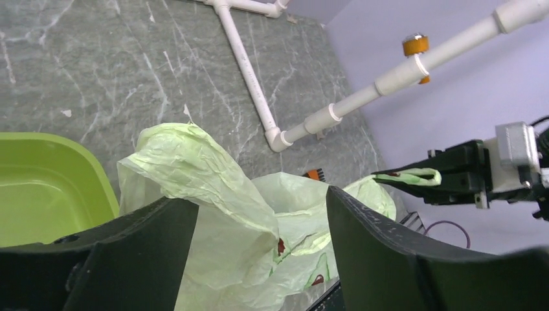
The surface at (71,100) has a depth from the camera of 39 cm.
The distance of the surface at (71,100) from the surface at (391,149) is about 86 cm.
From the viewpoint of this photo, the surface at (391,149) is 92 cm away.
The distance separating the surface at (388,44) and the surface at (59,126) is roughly 86 cm.
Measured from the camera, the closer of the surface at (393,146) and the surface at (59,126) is the surface at (59,126).
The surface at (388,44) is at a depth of 86 cm.
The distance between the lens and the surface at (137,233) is 8 cm.
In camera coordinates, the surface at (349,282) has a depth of 10 cm.
